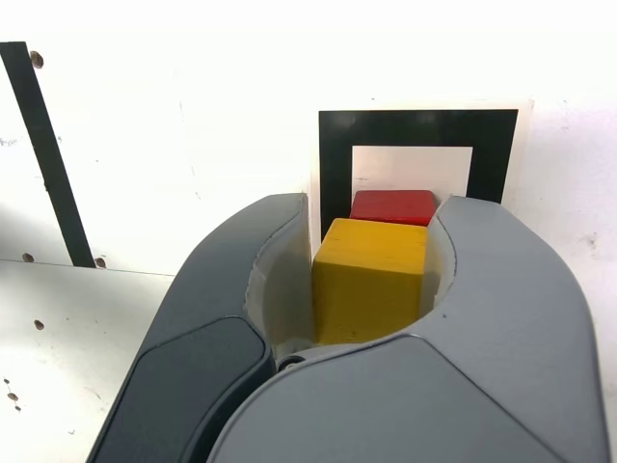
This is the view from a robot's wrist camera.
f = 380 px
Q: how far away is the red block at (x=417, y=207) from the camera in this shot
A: 184 mm
